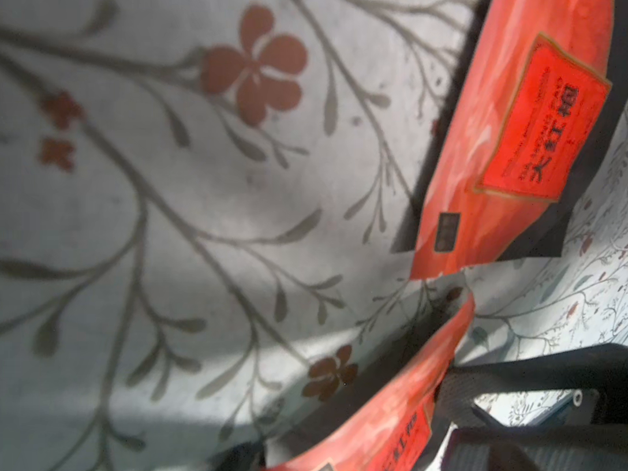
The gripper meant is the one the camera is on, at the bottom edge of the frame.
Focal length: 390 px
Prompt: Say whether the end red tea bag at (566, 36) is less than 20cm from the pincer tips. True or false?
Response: true

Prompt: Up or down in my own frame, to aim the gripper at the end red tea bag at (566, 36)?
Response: up

